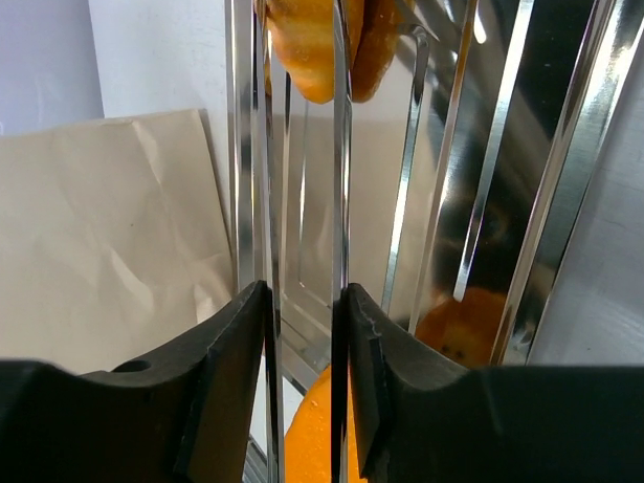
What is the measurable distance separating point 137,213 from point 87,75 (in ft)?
1.637

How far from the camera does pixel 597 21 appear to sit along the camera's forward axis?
0.438ft

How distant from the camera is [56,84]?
25.92 inches

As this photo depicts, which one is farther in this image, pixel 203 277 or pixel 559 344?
pixel 203 277

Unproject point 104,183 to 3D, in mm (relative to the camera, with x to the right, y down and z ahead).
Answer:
(-167, -44, 314)

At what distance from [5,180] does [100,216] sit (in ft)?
0.202

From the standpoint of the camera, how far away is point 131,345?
1.089ft

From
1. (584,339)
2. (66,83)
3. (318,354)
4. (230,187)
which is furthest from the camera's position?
(66,83)

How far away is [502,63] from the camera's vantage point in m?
0.161

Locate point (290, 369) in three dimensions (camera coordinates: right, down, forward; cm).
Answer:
(-2.7, 11.0, 35.3)

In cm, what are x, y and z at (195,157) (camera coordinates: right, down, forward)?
(-11.2, -7.4, 36.4)

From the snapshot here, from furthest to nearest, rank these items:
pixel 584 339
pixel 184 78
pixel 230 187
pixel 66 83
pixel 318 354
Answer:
1. pixel 66 83
2. pixel 184 78
3. pixel 230 187
4. pixel 318 354
5. pixel 584 339

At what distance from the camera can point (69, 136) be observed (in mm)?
308

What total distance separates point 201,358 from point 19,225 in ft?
0.903

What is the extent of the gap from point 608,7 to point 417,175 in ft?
0.317

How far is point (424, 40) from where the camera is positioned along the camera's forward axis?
186mm

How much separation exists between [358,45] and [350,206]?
8.8 centimetres

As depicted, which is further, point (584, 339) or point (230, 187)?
point (230, 187)

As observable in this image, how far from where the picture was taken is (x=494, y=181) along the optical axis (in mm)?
174

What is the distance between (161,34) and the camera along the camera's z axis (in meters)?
0.420

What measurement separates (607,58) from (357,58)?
0.117 m

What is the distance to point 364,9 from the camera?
0.202 metres

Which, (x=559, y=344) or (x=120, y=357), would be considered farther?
(x=120, y=357)
